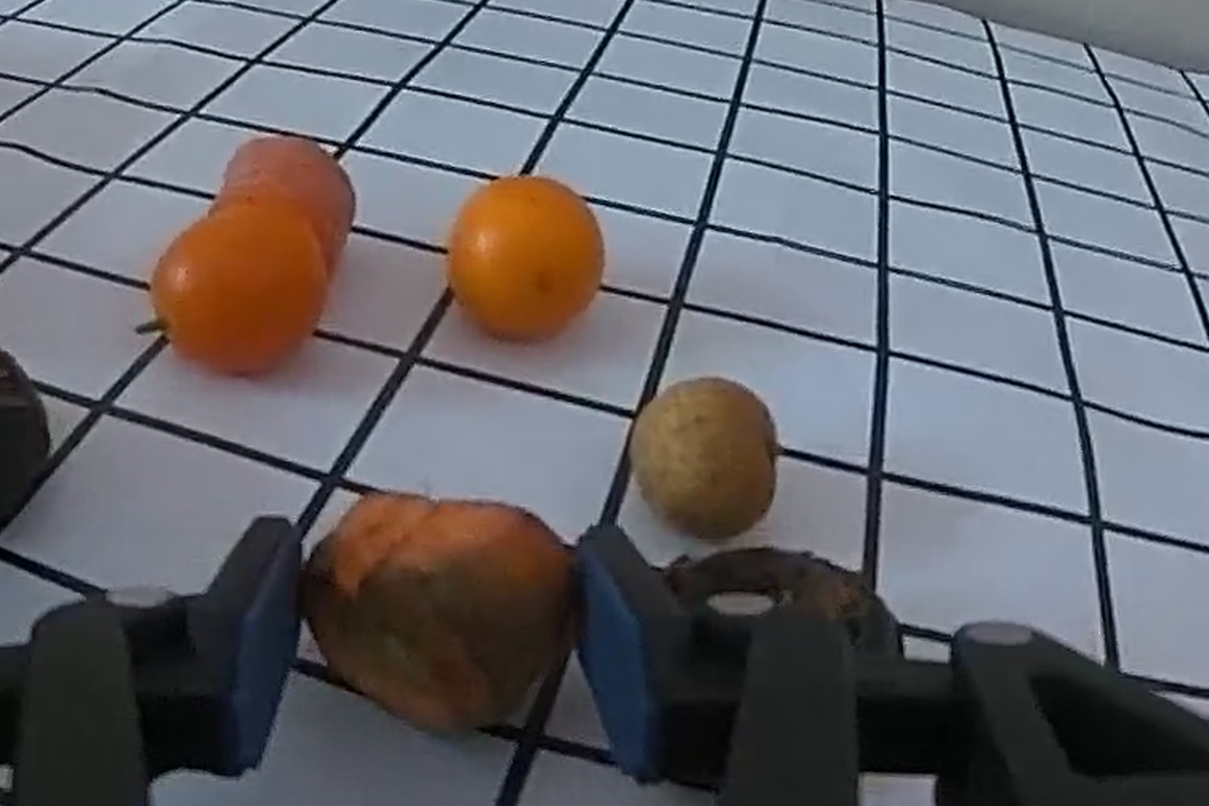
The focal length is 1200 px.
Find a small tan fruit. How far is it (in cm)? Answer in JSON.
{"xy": [700, 438], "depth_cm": 19.2}
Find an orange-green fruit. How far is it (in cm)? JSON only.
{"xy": [433, 603], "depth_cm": 13.5}
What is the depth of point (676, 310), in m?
0.27
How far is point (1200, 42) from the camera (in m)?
0.45
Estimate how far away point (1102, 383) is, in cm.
24.9
